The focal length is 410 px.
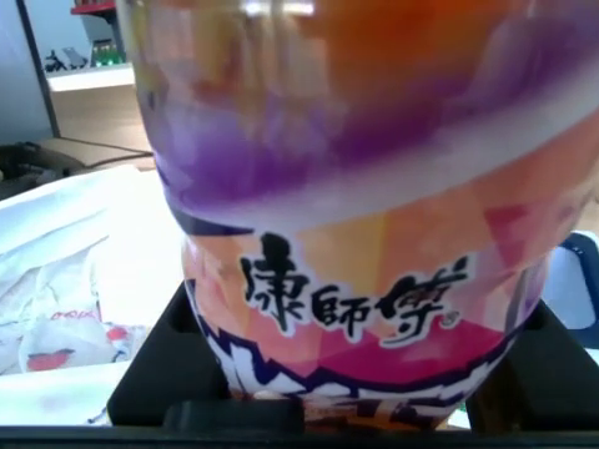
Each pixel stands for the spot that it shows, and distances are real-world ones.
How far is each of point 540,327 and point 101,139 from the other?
0.768 meters

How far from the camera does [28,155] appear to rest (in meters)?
0.754

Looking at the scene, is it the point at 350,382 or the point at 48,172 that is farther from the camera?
the point at 48,172

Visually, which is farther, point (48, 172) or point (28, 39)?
point (48, 172)

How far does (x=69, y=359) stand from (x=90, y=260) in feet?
0.454

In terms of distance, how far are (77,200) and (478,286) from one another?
0.454 m

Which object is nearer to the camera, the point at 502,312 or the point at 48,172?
the point at 502,312

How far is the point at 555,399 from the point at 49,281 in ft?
1.535

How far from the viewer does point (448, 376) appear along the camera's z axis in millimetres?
65

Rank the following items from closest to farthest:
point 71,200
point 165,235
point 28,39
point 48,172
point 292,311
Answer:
point 292,311
point 165,235
point 71,200
point 28,39
point 48,172

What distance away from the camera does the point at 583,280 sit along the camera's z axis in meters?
0.214

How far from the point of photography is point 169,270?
0.327m

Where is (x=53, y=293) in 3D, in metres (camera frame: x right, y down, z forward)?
(-0.240, 0.068, 0.402)

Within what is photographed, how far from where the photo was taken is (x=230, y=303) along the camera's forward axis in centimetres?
6.2

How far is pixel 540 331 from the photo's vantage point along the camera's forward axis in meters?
0.079

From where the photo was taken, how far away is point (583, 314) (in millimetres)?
195

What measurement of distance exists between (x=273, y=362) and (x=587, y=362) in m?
0.057

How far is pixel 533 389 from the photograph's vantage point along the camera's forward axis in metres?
0.066

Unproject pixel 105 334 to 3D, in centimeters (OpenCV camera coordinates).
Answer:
(-15.7, 9.0, 33.3)

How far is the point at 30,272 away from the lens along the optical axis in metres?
0.442

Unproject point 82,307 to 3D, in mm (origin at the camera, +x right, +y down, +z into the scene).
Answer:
(-194, 75, 369)

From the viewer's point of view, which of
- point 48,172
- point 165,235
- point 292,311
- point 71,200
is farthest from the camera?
point 48,172
